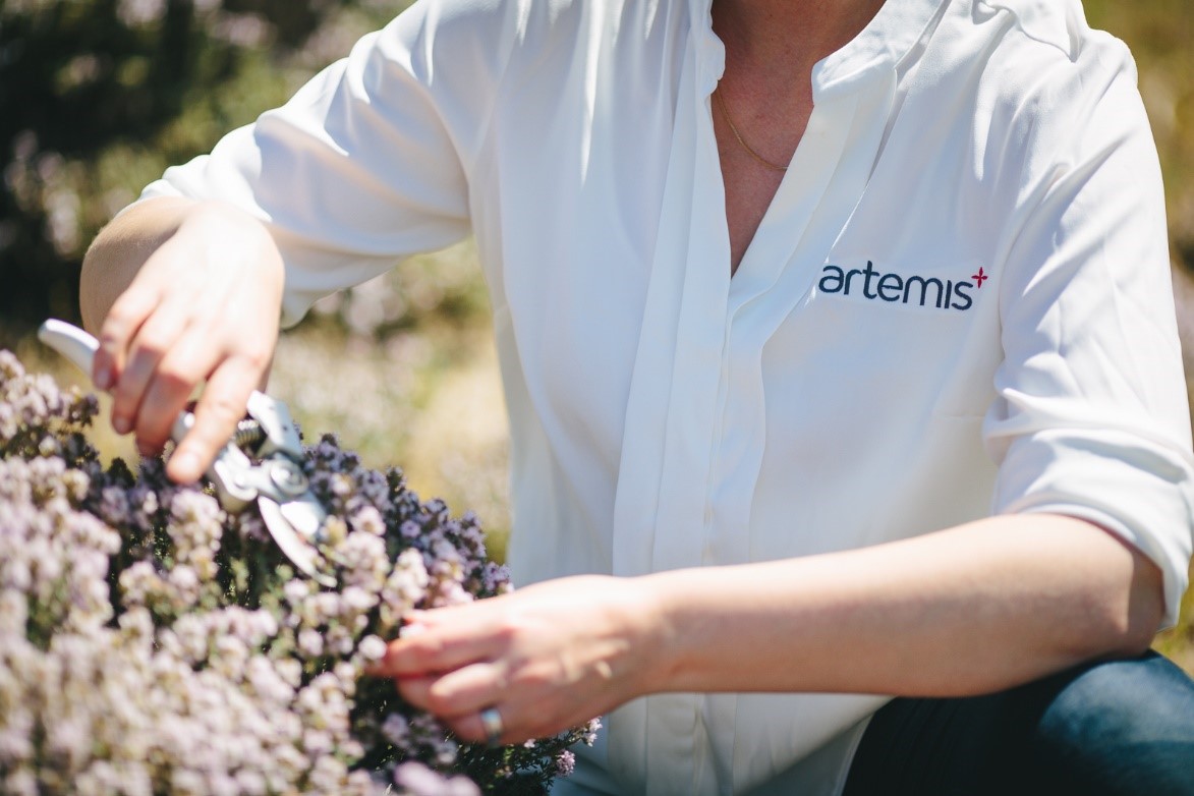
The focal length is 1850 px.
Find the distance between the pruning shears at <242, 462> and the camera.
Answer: approx. 890 millimetres
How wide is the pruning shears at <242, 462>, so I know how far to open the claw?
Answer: approx. 56 millimetres
